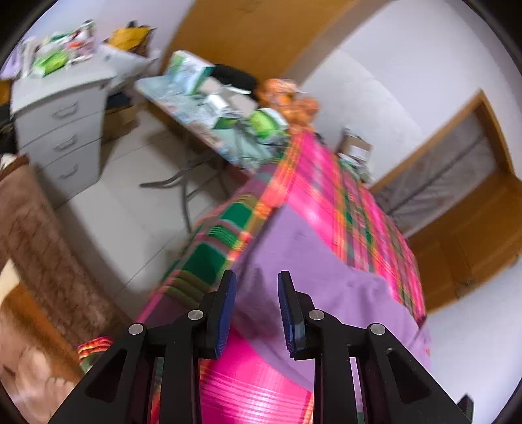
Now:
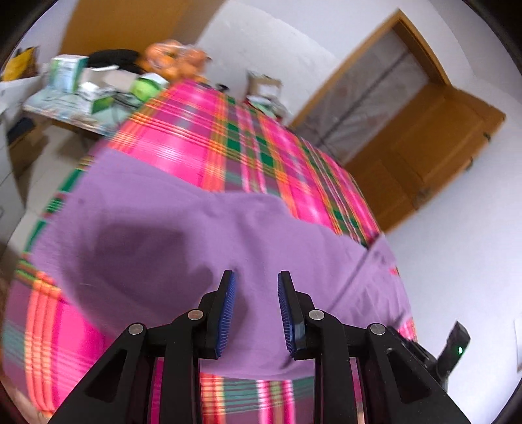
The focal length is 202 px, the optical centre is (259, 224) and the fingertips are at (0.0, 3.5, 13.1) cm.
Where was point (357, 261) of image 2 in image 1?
[413, 337]
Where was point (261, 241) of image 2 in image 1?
[374, 314]
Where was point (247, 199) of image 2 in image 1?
[368, 277]
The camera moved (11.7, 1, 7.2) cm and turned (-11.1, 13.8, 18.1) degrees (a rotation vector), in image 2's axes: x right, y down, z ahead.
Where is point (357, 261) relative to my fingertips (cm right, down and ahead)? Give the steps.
Same point in image 1: (413, 337)
Lens distortion: too large to triangulate
Depth by eye ~ 29.9 cm
Right of the camera ~ 16.0 cm
Down from the camera ~ 6.1 cm
From the fingertips = (right, down, depth) - fingertips = (16.0, 6.1, 29.9) - (0.0, 3.5, 13.1) = (16.0, 2.6, 16.8) cm
Between the fingers? no
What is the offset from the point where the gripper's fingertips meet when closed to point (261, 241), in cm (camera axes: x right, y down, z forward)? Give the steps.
Same point in image 1: (374, 314)
Lens distortion: too large to triangulate
Depth by eye ~ 20.2 cm
Right of the camera = (x - centre x) * depth / focal length = (261 - 259) * 20.2 / 202 = 0.2 cm
Down from the camera = (y - centre y) * depth / focal length = (241 - 224) * 20.2 / 202 = 1.7 cm
From the fingertips = (right, down, depth) - fingertips = (0.2, 1.7, 20.2) - (0.0, 3.5, 13.1) = (0.2, -1.8, 7.1) cm
Between the fingers? no
